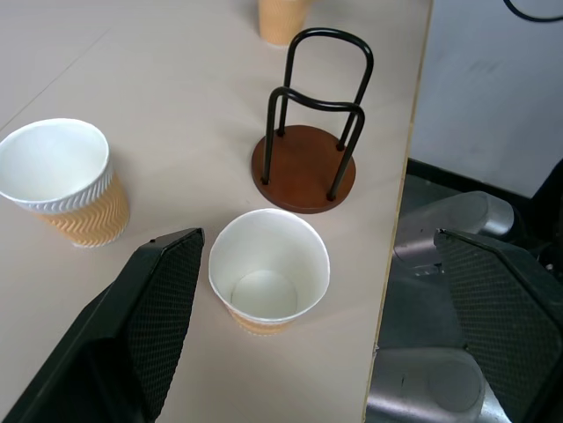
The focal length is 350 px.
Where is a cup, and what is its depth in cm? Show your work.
Pixel: (57, 174)
Edge pixels: (37, 122), (81, 246)
Span in pixels = √((81 - 37)² + (246 - 122)²) = 132 px
Actual span ≈ 9.8 cm
Distance from the camera = focal length · actual span / span in pixels = 350 · 9.8 / 132 = 26.0 cm
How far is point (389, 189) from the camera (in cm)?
35.4
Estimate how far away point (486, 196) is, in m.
0.459
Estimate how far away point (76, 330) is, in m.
0.061
